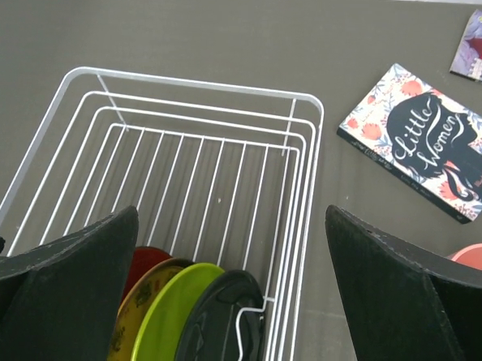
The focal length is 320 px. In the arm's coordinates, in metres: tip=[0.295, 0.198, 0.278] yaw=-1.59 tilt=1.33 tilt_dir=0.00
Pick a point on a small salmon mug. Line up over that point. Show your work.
Small salmon mug: pixel (479, 255)
Where the gripper would land: (247, 271)
Gap right in the picture ≈ 0.200 m
Gap up in the picture ≈ 0.005 m
Picture right, in the arm's axes = (cos(yaw), sin(yaw)) = (cos(-1.59), sin(-1.59)) = (-0.019, -1.000)
Picture up, in the arm's axes = (-sin(yaw), cos(yaw)) = (1.000, -0.019)
Move = gap right × picture right + gap up × picture up = 0.200 × (-0.019, -1.000) + 0.005 × (1.000, -0.019) = (0.001, -0.200) m
Goal = tip + move = (0.295, 0.198) + (0.001, -0.200) = (0.296, -0.002) m
Distance to move = √(0.001² + (-0.200)²) = 0.200 m
Lined up before the move (within 0.02 m)? 0.200 ≥ 0.02, so no
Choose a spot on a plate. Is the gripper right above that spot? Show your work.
Plate: pixel (157, 340)
Where the gripper would land: (247, 271)
Gap right in the picture ≈ -0.073 m
Gap up in the picture ≈ -0.059 m
Picture right, in the arm's axes = (cos(yaw), sin(yaw)) = (cos(-1.59), sin(-1.59)) = (-0.019, -1.000)
Picture up, in the arm's axes = (-sin(yaw), cos(yaw)) = (1.000, -0.019)
Move = gap right × picture right + gap up × picture up = -0.073 × (-0.019, -1.000) + (-0.059) × (1.000, -0.019) = (-0.058, 0.074) m
Goal = tip + move = (0.295, 0.198) + (-0.058, 0.074) = (0.237, 0.272) m
Distance to move = √((-0.058)² + 0.074²) = 0.094 m
Lined up (within 0.02 m)? 0.094 ≥ 0.02, so no
